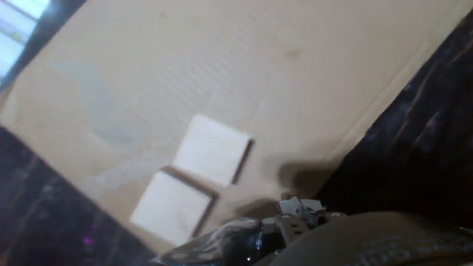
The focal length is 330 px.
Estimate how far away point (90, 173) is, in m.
0.329
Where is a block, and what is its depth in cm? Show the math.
Position in the image: (214, 146)
Edges: (183, 139), (240, 163)
Apparent size = sqrt((240 - 183)^2 + (163 - 139)^2) = 62 px
Physical size ≈ 5.2 cm
Distance from the camera = focal length * physical size / apparent size = 330 * 5.2 / 62 = 27.7 cm
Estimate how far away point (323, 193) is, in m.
0.334
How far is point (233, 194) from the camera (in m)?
0.331
